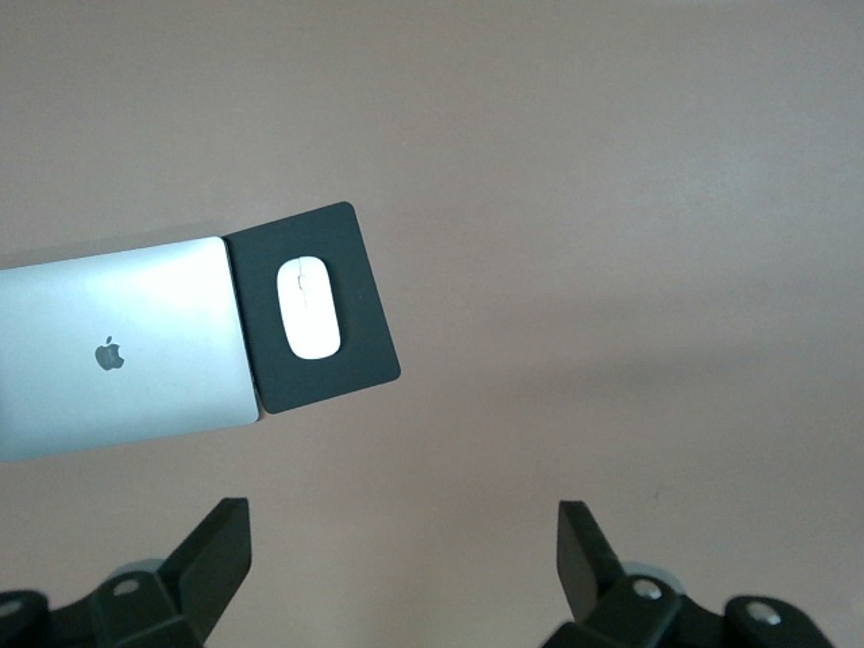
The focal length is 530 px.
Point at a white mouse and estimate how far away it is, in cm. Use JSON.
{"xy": [307, 307], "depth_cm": 57.2}
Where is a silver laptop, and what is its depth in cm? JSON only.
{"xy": [124, 350], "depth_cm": 57.2}
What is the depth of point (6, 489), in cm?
59.4
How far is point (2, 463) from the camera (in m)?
0.591
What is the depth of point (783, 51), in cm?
57.8
